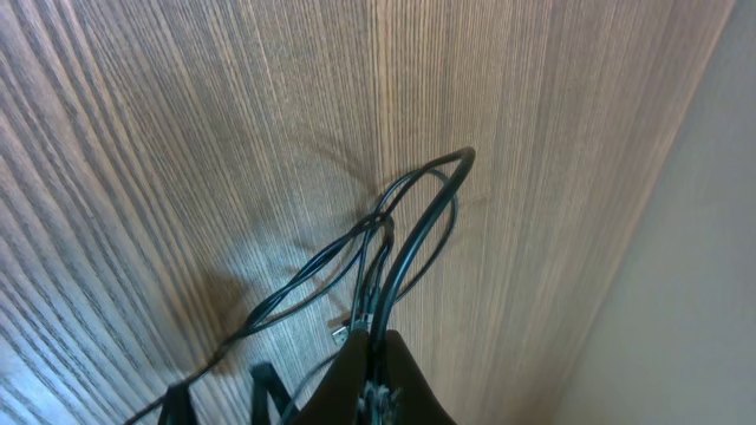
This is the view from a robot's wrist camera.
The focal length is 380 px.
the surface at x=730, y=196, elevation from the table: 0.068 m
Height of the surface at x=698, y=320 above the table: 0.105 m
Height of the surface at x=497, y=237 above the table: 0.000 m
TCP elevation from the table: 0.140 m
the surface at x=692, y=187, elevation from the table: 0.032 m
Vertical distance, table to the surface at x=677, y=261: 0.055 m
